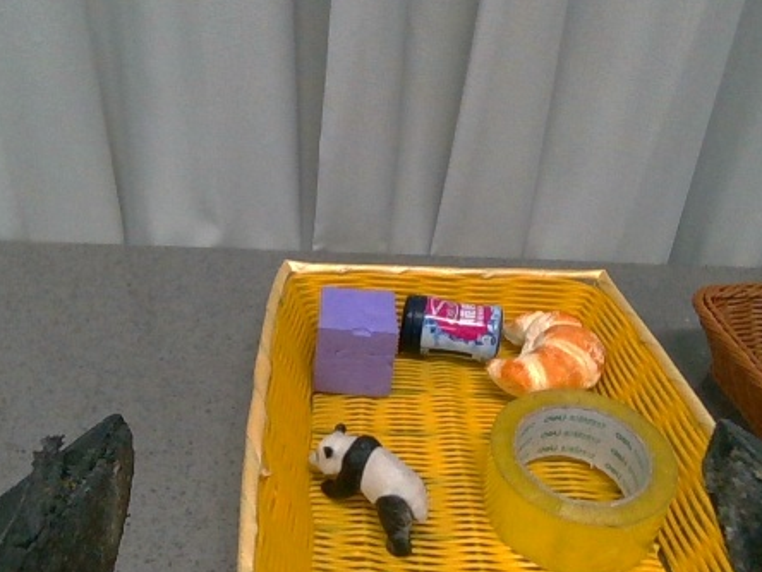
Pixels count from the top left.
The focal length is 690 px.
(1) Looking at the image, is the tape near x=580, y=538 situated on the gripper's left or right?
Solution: Right, that's it.
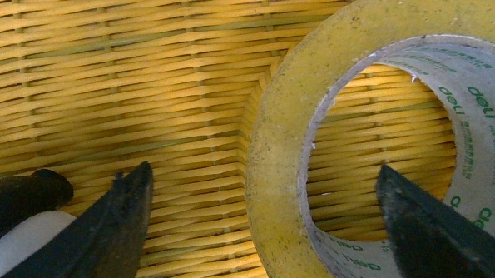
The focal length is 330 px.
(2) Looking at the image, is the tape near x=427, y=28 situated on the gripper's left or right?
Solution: Right, that's it.
